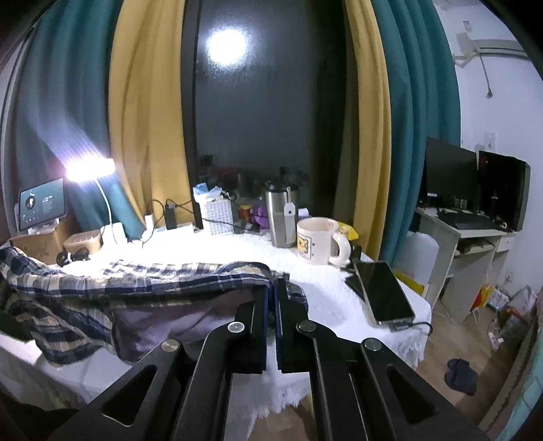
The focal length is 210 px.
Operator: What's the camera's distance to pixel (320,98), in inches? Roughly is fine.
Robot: ~28 inches.
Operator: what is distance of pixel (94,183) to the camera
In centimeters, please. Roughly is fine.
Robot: ~52 centimeters.
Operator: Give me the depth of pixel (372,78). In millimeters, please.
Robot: ~520 millimeters.
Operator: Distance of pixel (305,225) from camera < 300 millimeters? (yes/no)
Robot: No.
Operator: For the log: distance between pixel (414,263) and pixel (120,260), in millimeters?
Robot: ~1209 millimeters.
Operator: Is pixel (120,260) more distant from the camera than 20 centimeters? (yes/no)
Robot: Yes.
